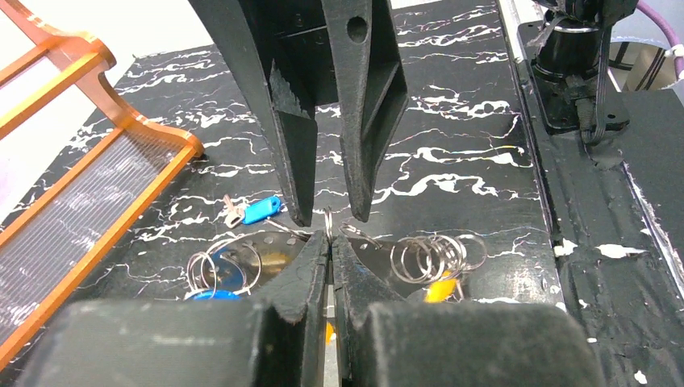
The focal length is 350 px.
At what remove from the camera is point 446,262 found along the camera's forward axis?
11.60 inches

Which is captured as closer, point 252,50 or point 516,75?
point 252,50

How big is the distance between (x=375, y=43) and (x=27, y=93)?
48.7 centimetres

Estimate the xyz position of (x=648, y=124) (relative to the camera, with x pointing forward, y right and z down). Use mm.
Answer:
(323, 294, -68)

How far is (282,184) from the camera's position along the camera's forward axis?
6.37 inches

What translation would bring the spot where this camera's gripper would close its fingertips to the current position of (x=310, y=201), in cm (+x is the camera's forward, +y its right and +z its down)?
(2.5, -1.0, -1.6)

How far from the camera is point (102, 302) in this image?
0.033 meters

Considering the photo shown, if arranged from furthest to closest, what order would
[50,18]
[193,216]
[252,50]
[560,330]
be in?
[50,18] → [193,216] → [252,50] → [560,330]

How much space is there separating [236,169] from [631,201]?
1.319 feet

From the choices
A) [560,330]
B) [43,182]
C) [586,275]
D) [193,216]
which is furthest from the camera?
[43,182]

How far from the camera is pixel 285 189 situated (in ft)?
0.532

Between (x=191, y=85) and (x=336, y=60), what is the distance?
54.8cm

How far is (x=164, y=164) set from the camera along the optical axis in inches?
18.60

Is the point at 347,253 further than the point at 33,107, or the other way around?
the point at 33,107

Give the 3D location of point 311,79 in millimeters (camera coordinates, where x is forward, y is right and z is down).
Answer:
(187, -13, -63)

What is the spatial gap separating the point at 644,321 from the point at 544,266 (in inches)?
2.61

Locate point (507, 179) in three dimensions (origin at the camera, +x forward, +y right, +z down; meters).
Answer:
(0.328, 0.162, -0.016)

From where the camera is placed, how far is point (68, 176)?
488 mm

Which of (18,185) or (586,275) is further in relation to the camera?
(18,185)

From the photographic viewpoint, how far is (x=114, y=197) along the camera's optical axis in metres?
0.460

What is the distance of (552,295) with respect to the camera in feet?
0.846

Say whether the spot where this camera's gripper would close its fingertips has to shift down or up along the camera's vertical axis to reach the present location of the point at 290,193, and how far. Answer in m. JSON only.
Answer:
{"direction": "up", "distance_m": 0.019}

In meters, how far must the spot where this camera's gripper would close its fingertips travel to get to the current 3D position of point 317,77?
0.090

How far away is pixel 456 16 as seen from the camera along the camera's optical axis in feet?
1.704

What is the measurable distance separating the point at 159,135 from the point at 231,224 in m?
0.190

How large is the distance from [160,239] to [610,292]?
42.7cm

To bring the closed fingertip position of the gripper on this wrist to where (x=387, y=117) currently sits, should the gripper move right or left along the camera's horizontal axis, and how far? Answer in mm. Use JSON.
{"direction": "right", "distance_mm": 29}
